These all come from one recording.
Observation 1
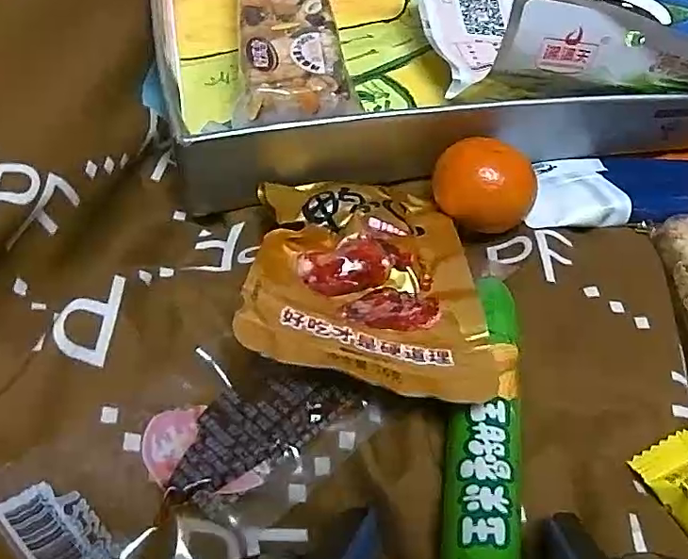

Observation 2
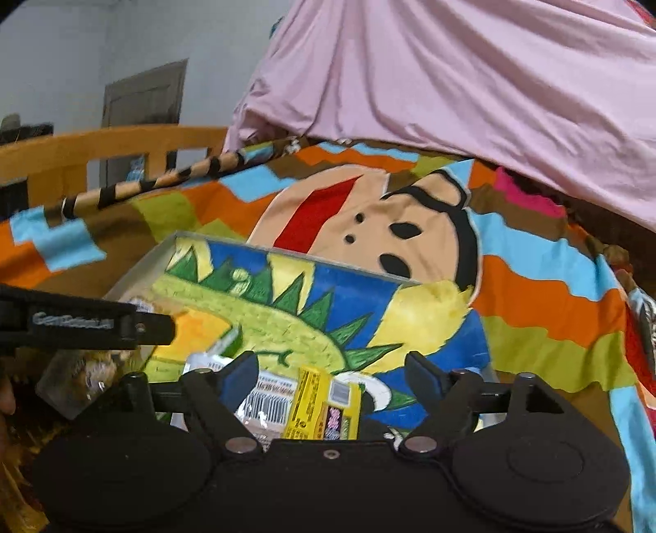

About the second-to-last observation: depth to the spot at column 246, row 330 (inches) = 6.1
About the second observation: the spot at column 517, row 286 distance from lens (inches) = 13.6
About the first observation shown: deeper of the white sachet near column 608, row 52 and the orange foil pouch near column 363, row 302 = white sachet
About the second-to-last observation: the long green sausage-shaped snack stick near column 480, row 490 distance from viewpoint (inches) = 5.8
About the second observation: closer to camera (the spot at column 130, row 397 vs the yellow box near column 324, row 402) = spot at column 130, row 397
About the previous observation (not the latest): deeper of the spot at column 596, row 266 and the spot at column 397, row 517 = spot at column 596, row 266
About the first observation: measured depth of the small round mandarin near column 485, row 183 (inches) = 8.7
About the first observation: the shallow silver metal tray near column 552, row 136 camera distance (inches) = 9.6
